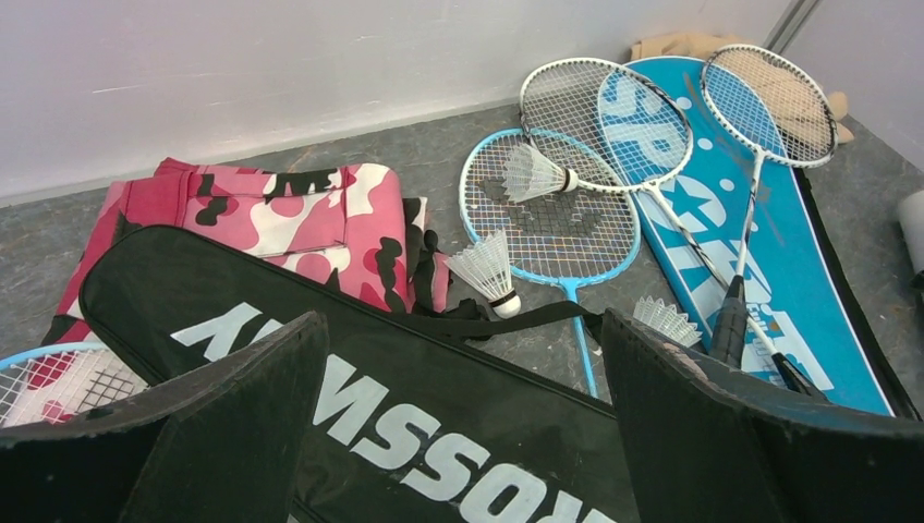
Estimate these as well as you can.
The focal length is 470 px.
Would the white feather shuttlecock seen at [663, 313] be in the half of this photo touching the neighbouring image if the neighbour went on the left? no
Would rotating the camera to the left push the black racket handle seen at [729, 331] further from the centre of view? yes
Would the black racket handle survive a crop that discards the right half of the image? no
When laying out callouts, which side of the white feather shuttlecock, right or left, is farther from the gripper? right
